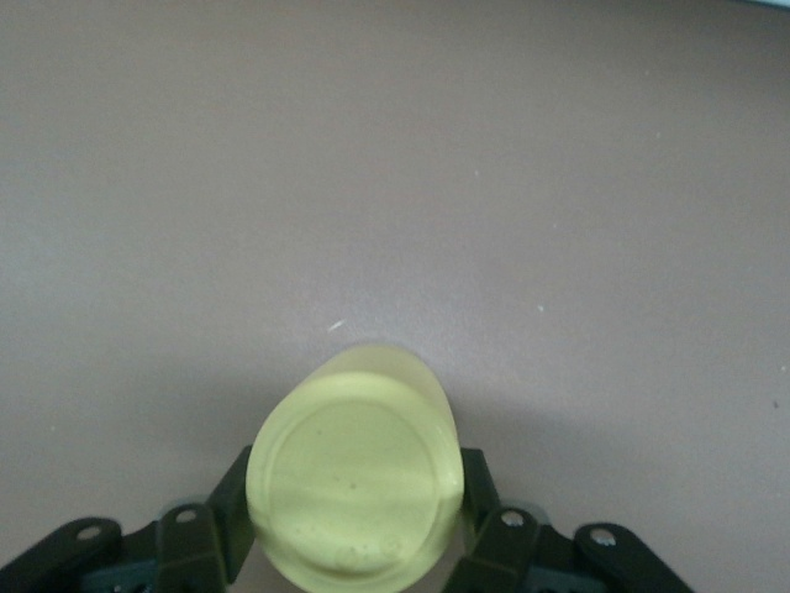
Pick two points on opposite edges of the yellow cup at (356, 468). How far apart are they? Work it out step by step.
Physical size ≈ 5.7 cm
Edge pixels: (247, 468), (462, 468)
Apparent size = 462 - 247 = 215 px
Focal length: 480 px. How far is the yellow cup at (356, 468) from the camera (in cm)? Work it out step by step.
Depth = focal length * physical size / apparent size = 480 * 5.7 / 215 = 12.7 cm
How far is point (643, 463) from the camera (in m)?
0.203
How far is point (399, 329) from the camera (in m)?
0.214
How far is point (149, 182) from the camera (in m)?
0.227
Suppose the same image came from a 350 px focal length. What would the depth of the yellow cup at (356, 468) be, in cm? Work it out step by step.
Depth = focal length * physical size / apparent size = 350 * 5.7 / 215 = 9.3 cm
